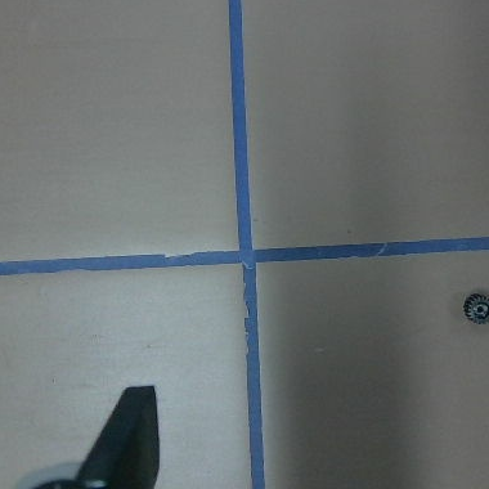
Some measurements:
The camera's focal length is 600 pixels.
How far do I shift left or right to line up with the toothed gear?
(a) 13 cm left (b) 13 cm right
Answer:
(b)
Forward gap along the gripper's axis between gripper tips and the toothed gear?
(a) 60 cm (b) 29 cm (c) 121 cm (d) 244 cm
Answer:
(b)
